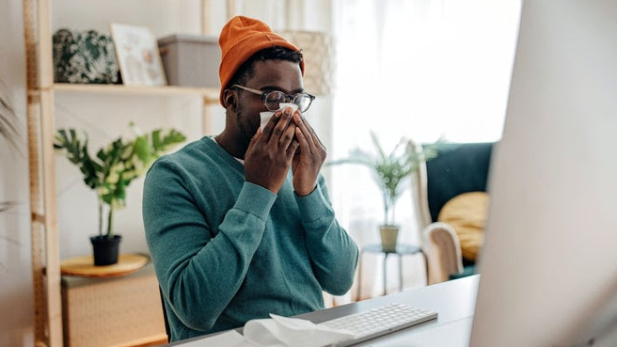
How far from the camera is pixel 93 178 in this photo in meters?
2.21

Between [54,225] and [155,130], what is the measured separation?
59cm

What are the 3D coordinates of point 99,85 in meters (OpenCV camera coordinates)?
(-0.82, -0.34, 2.26)

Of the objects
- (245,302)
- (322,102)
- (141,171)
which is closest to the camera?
(245,302)

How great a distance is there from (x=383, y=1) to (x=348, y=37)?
0.95 feet

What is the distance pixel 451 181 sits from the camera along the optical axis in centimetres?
282

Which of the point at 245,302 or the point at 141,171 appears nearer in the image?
the point at 245,302

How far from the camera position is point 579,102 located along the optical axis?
418 millimetres

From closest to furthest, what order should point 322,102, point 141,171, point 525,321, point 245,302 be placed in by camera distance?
1. point 525,321
2. point 245,302
3. point 141,171
4. point 322,102

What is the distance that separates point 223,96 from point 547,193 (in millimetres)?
880

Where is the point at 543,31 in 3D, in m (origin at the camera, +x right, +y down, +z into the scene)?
(0.16, -0.10, 0.40)

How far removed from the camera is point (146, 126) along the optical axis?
271cm

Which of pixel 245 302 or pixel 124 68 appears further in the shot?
pixel 124 68

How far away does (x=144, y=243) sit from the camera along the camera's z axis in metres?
2.73

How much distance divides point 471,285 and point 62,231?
1.93 metres

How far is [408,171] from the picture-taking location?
272cm

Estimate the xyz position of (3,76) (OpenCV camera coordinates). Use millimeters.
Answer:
(-1233, -391, 2335)

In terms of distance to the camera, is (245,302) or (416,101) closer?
(245,302)

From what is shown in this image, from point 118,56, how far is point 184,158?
1396 mm

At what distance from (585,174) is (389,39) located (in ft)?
10.1

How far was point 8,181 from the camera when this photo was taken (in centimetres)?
236

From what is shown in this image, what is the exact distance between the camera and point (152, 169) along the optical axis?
1.08 metres

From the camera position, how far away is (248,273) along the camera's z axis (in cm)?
105
